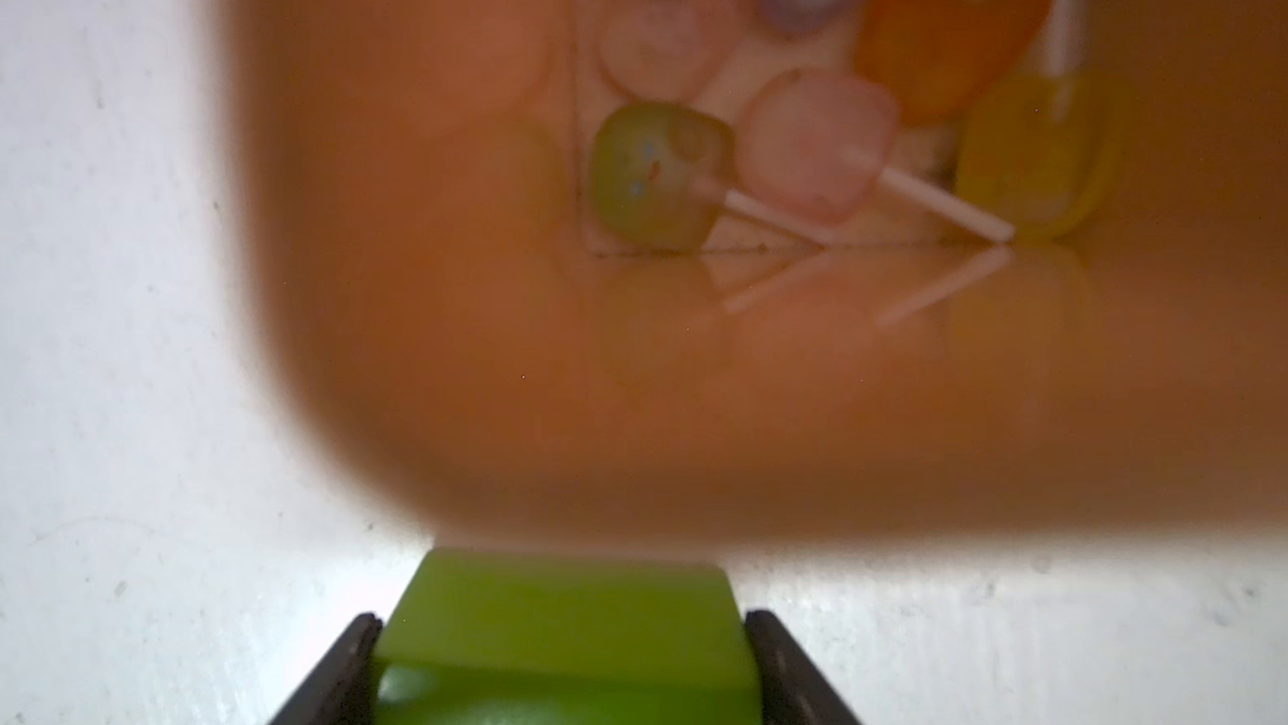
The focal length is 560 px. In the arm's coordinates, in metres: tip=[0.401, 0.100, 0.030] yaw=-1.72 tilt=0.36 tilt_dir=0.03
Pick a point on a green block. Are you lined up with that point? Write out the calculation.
Green block: at (570, 684)
Going straight down, the gripper lands at: (577, 643)
Gap right in the image: about 0.000 m
Gap up in the image: about 0.006 m (measured parallel to the ground, though from here the point appears below the landing spot)
Image right, in the arm's axes = (cos(yaw), sin(yaw)) = (cos(-1.72), sin(-1.72)) = (-0.149, -0.989)
Image up, in the arm's axes = (-sin(yaw), cos(yaw)) = (0.989, -0.149)
Move = gap right * image right + gap up * image up = 0.000 * (-0.149, -0.989) + 0.006 * (0.989, -0.149) = (0.006, -0.001) m
New position = tip + move = (0.401, 0.100) + (0.006, -0.001) = (0.407, 0.099) m
Distance to move = sqrt(0.006^2 + (-0.001)^2) = 0.006 m
Lined up (within 0.02 m)? 0.006 < 0.02, so yes
